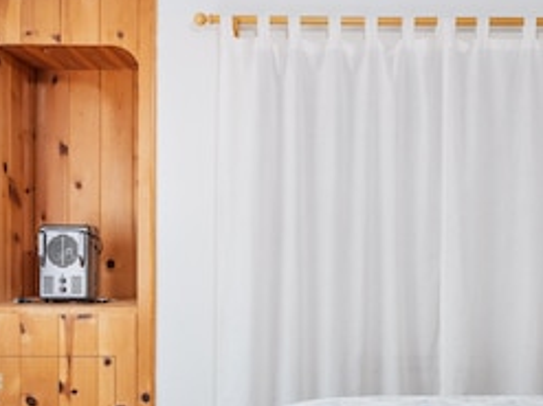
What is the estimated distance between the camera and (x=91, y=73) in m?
3.58

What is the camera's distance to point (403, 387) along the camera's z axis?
2.85m

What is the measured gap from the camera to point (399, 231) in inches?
114

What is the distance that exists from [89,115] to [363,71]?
4.90ft

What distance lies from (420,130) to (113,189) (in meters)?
1.62

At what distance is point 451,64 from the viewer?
2889 mm

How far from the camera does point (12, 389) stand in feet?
9.91

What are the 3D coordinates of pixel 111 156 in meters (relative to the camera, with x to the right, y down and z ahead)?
(-0.82, -0.23, 3.51)

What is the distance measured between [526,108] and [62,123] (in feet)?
7.63

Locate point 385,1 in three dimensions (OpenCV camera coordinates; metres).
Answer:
(0.53, -0.92, 3.04)

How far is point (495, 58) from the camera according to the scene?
2903mm

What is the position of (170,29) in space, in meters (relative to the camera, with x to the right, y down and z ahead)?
(-0.45, -0.78, 3.10)

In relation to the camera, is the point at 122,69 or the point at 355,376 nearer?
the point at 355,376

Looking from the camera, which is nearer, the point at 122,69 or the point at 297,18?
the point at 297,18

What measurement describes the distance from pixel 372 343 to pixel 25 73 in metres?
2.24

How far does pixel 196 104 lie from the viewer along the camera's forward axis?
3072 mm

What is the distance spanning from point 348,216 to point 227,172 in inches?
22.6

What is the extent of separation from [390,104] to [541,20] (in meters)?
0.79

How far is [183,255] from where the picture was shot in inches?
120

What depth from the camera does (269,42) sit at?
2.97 meters

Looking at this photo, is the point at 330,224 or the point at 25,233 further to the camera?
the point at 25,233
